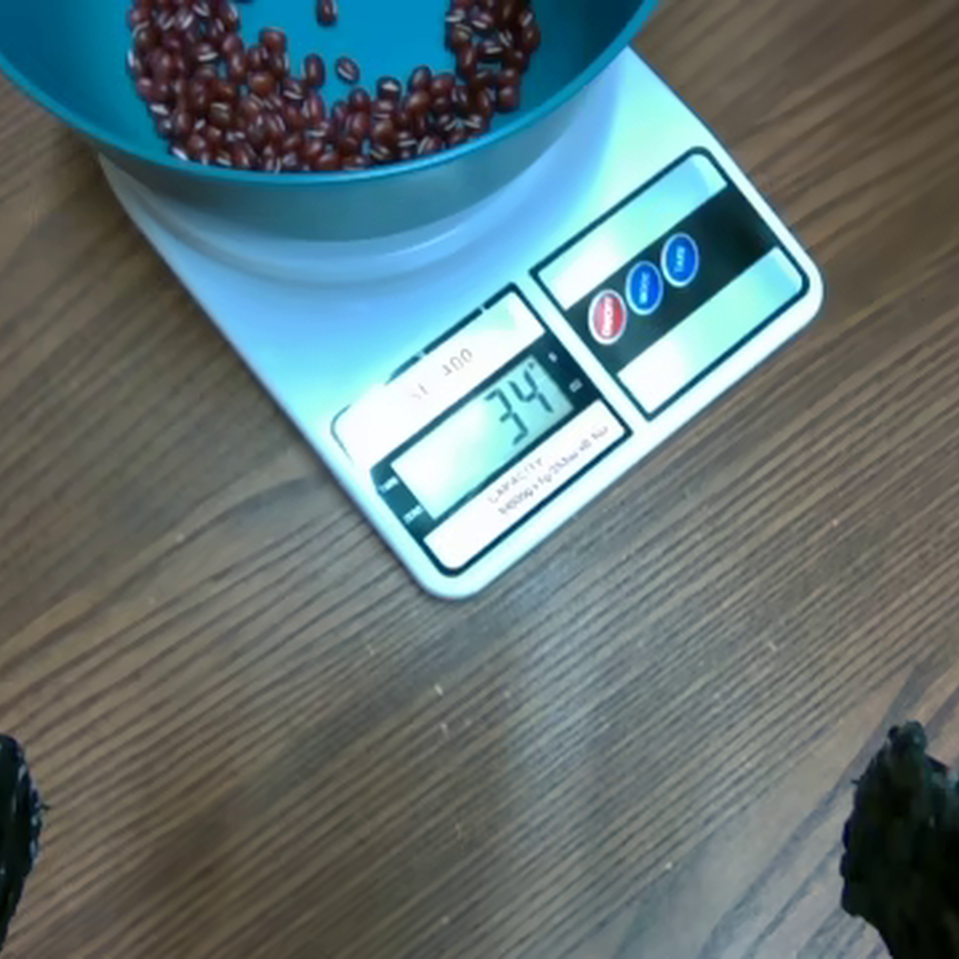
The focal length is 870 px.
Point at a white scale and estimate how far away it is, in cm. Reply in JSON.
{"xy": [488, 350], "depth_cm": 24.6}
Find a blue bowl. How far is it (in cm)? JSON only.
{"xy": [57, 41], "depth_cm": 20.5}
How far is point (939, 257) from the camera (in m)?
0.278
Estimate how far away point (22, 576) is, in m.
0.251
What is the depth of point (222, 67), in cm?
23.8
